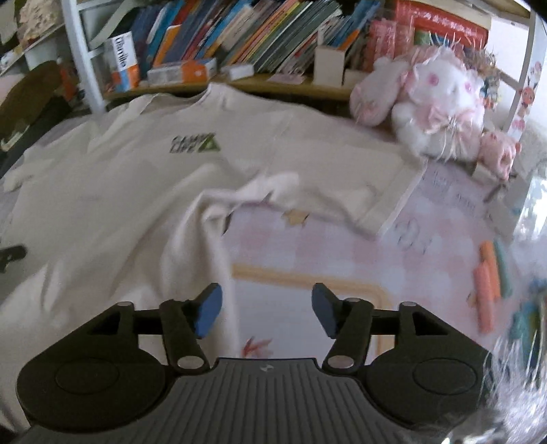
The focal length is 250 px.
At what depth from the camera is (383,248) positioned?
22.5 centimetres

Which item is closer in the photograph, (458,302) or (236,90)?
(458,302)

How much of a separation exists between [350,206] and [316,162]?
8.4 centimetres

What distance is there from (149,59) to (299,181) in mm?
498

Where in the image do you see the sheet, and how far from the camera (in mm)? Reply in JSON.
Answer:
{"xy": [325, 246], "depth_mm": 229}

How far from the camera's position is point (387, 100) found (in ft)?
1.03

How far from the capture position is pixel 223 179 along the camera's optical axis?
28.8 cm

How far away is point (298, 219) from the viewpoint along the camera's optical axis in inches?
9.89

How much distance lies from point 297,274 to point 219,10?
1.639 feet

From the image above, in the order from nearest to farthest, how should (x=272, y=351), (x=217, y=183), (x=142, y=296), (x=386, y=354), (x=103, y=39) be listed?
1. (x=386, y=354)
2. (x=272, y=351)
3. (x=142, y=296)
4. (x=217, y=183)
5. (x=103, y=39)

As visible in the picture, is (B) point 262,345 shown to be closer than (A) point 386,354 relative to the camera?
No

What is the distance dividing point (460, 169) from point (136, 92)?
66.6 cm

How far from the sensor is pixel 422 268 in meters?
0.21

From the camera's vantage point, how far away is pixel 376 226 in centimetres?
24.2

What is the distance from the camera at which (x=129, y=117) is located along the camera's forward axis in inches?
16.82

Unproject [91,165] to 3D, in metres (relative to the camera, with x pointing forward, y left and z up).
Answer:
(0.337, 0.282, 0.101)

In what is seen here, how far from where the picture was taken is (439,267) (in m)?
0.21

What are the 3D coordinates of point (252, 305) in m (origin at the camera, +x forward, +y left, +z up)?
(0.195, 0.009, -0.062)
